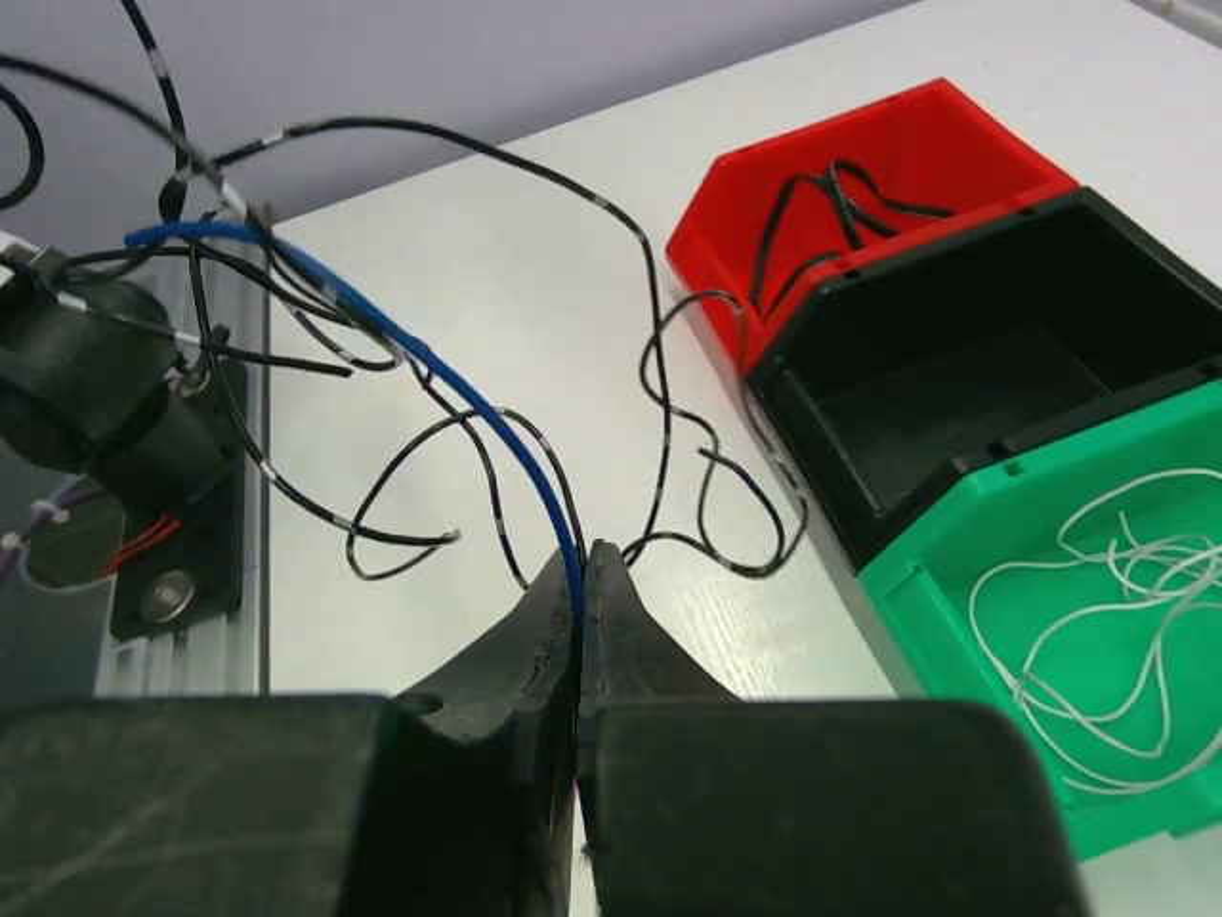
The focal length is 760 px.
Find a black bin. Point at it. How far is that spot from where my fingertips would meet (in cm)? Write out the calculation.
Where the fingertips would meet: at (587, 561), depth ≈ 14.9 cm
Black bin: at (982, 344), depth ≈ 40.1 cm
Ahead = object depth − fingertip depth = 40.1 − 14.9 = 25.2 cm
Right of the fingertips ≈ 20.2 cm
Down from the fingertips ≈ -8.3 cm
Straight-line distance = √(ahead² + right² + down²) = √(25.2² + 20.2² + (-8.3)²) = 33.3 cm
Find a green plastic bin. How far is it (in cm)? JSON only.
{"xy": [1003, 514], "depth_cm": 28.1}
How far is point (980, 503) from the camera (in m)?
0.268
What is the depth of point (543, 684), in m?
0.080
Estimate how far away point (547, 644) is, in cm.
9.3
